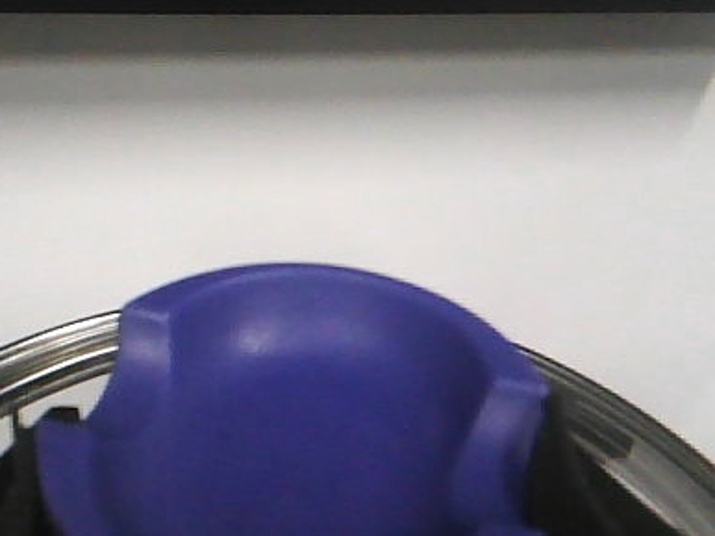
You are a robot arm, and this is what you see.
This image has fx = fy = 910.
Prompt: What distance separates the spot at (393, 169) from the camera?
Response: 0.415 m

Prompt: If I drew a straight line from the spot at (432, 397) to the spot at (423, 473), how long would it be?
Response: 0.011 m

Prompt: From where this photo was taken, how far away is the spot at (228, 38)?
Response: 0.371 m

Prompt: how far away is the spot at (221, 258) from the camera in this shot
Response: 0.401 m

Prompt: If you measured straight from the spot at (71, 472) to the spot at (228, 38) with a ruler, what would you get?
Response: 0.297 m

Prompt: Next: the spot at (688, 319) or the spot at (71, 472), which is closer to the camera?
Response: the spot at (71, 472)

